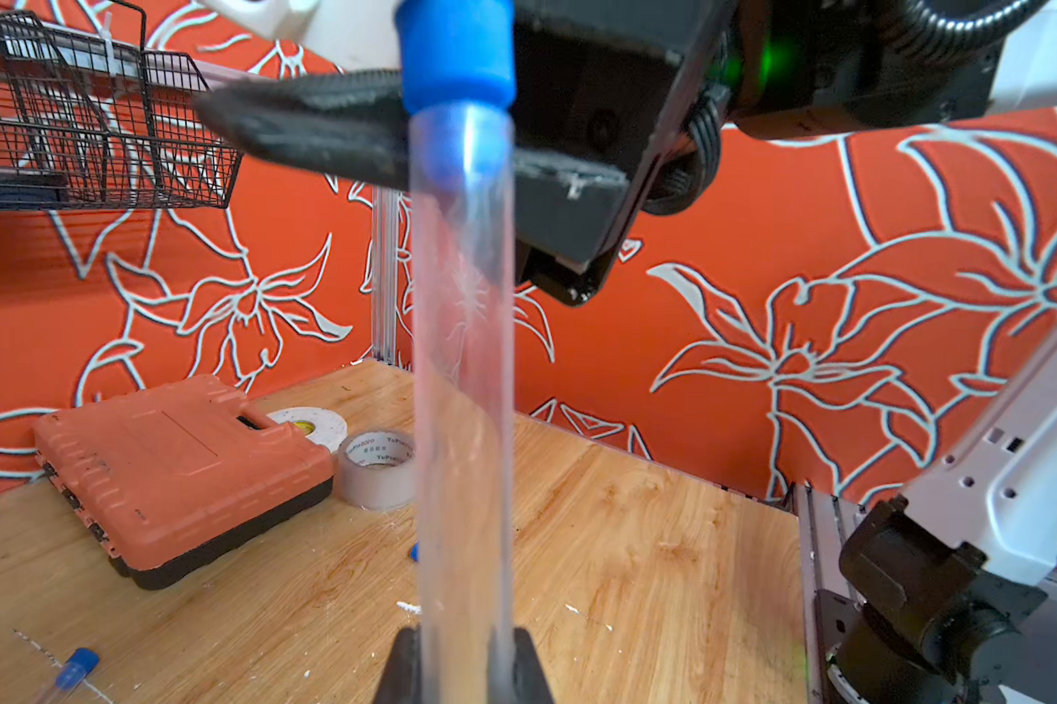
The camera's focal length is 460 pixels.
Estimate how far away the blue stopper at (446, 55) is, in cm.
6.6
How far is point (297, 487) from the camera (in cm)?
45.9
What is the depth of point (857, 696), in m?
0.35
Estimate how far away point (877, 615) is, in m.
0.34
